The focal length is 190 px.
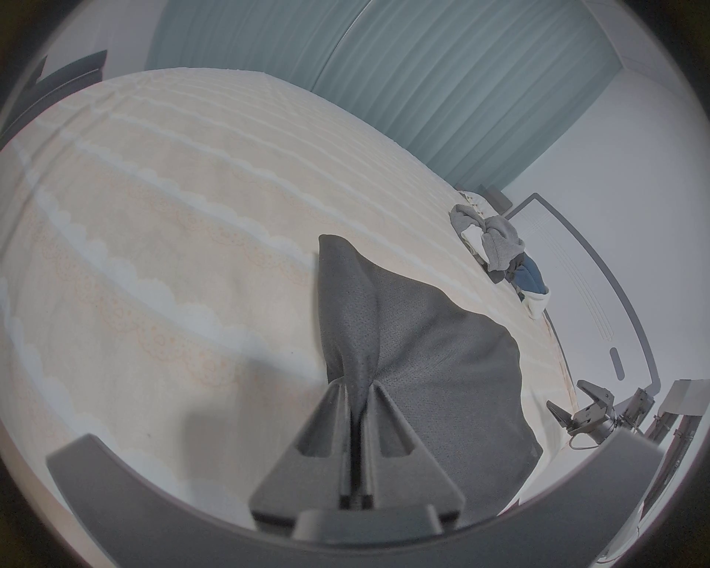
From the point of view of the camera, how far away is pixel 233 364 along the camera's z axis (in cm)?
7.9

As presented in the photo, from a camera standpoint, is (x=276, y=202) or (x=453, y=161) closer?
(x=276, y=202)

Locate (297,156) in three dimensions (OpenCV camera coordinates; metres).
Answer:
(-0.077, -0.171, 0.221)

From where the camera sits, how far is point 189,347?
71 millimetres

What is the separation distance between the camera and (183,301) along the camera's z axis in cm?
8.0

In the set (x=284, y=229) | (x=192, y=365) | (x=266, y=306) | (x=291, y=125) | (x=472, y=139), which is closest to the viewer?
(x=192, y=365)

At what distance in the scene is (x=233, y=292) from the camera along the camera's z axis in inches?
3.89

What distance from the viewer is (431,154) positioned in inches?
47.78

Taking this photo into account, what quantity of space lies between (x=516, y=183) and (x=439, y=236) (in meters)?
1.705

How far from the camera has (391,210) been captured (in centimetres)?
27.8

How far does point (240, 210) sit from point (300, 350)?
11.5cm

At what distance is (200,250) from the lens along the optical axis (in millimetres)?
98

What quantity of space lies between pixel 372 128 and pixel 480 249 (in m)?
0.839

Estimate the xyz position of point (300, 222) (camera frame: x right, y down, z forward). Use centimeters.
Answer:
(-4.7, -5.3, 15.7)

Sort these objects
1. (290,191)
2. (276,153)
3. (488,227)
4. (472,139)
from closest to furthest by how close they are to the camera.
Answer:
(290,191), (276,153), (488,227), (472,139)

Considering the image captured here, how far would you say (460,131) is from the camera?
3.413 feet

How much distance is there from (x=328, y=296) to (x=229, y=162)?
17.4 cm

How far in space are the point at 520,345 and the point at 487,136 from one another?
1.562m

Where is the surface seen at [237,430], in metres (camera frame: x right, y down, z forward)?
(-0.052, 0.064, 0.063)

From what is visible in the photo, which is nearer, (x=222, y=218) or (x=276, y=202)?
(x=222, y=218)

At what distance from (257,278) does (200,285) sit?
0.114 ft

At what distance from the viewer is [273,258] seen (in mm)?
125

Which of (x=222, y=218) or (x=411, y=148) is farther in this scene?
(x=411, y=148)
